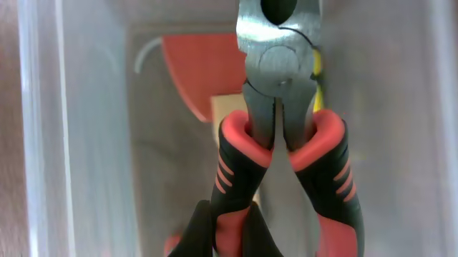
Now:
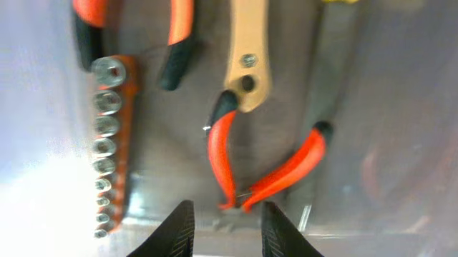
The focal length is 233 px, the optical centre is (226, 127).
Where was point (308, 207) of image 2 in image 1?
out of view
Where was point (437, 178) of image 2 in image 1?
out of view
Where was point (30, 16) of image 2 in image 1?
[69, 233]
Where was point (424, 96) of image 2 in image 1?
[373, 215]
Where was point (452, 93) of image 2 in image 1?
[389, 208]
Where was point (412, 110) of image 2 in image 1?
[369, 227]
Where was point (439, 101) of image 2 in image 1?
[383, 215]
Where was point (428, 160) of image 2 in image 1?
out of view
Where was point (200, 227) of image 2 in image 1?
out of view
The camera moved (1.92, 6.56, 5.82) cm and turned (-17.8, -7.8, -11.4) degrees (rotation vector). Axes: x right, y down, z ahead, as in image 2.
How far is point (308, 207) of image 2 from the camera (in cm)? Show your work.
Same point in image 1: out of view, so can't triangulate
Depth by eye ≈ 17.9 cm
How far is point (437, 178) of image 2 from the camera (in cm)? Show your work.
Same point in image 1: out of view, so can't triangulate
Depth by eye ≈ 17.7 cm
